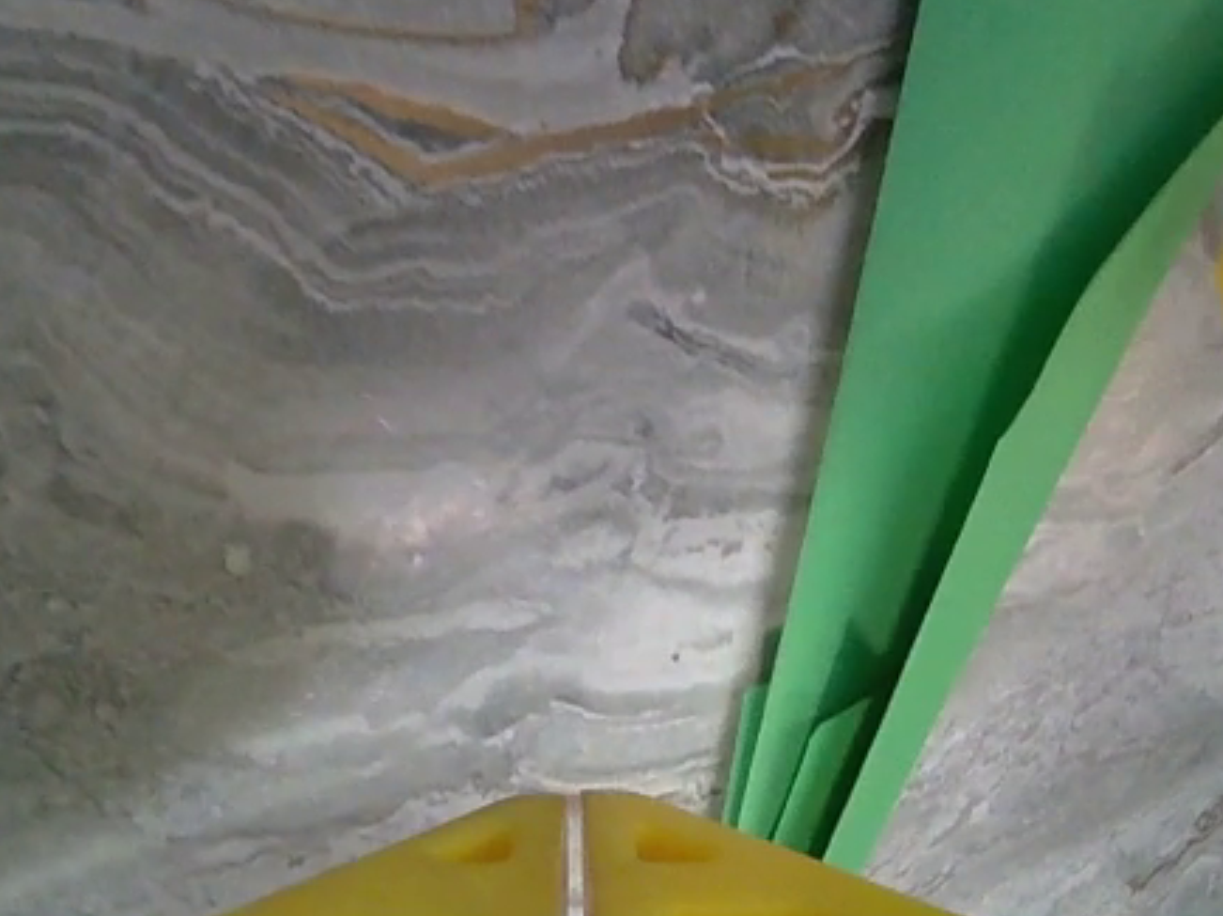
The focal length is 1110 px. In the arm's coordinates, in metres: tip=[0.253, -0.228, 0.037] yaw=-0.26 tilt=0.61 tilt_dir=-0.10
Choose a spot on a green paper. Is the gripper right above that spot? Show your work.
Green paper: at (1091, 38)
Where the gripper would land: (425, 710)
Error right in the image ≈ 0.094 m
Error up in the image ≈ 0.063 m
Image right, in the arm's axes = (cos(yaw), sin(yaw)) = (cos(-0.26), sin(-0.26)) = (0.966, -0.257)
Image up, in the arm's axes = (-sin(yaw), cos(yaw)) = (0.257, 0.966)
Move = error right × image right + error up × image up = 0.094 × (0.966, -0.257) + 0.063 × (0.257, 0.966) = (0.107, 0.037) m
Target = tip + move = (0.253, -0.228) + (0.107, 0.037) = (0.360, -0.191) m
Length of the move = √(0.107² + 0.037²) = 0.113 m
Lined up (within 0.02 m)? 0.113 ≥ 0.02, so no
